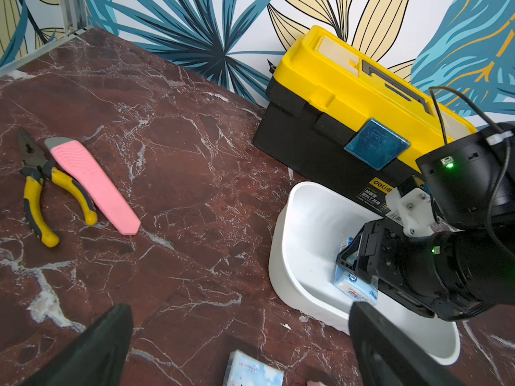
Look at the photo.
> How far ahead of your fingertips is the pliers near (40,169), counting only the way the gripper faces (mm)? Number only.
183
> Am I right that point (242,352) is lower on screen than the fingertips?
yes
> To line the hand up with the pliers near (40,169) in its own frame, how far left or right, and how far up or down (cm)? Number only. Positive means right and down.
(-23.2, 2.1)
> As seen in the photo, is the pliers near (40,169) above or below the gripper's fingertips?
above
